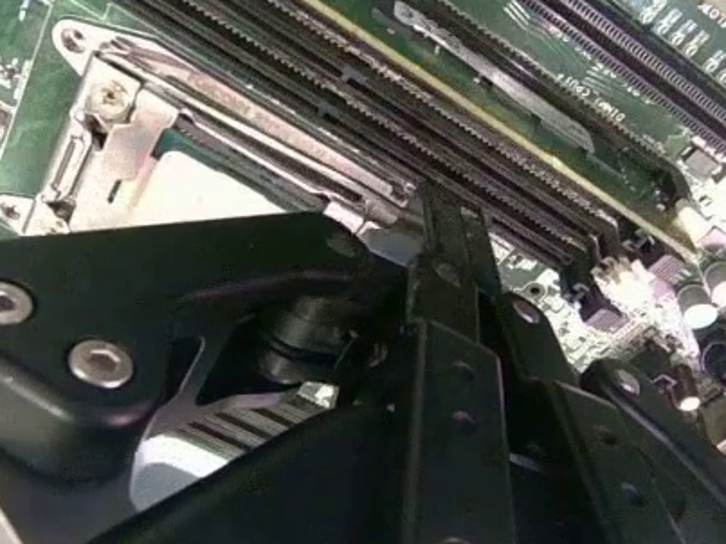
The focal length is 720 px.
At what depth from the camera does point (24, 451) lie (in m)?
0.069

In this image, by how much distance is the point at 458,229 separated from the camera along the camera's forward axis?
0.469ft

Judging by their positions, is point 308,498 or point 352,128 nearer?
point 308,498

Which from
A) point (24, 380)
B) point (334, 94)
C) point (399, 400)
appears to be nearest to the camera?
point (24, 380)

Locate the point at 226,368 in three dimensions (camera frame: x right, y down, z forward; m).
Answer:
(-0.020, 0.014, 0.105)

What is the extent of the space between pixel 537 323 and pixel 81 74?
4.54 inches

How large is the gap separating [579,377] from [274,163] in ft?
0.290

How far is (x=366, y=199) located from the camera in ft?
0.570

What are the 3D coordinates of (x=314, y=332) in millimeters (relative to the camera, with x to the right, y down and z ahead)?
(-7, 9, 108)

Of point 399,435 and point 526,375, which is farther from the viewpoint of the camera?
point 526,375

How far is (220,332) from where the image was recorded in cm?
9.6

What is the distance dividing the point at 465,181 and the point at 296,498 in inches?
4.13

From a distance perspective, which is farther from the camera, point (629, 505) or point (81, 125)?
point (81, 125)

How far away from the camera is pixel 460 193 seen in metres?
0.167

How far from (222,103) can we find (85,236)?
84 millimetres

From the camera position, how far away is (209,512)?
0.066 metres

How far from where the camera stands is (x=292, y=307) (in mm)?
105

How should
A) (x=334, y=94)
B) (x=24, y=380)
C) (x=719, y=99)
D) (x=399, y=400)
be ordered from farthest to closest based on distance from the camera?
(x=334, y=94)
(x=719, y=99)
(x=399, y=400)
(x=24, y=380)

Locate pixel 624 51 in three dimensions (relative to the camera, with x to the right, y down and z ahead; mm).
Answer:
(50, -43, 134)

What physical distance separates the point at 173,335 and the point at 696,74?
113 millimetres

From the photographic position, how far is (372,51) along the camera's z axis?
0.150m

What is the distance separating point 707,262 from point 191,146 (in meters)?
0.130

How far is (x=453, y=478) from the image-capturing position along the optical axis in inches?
2.86
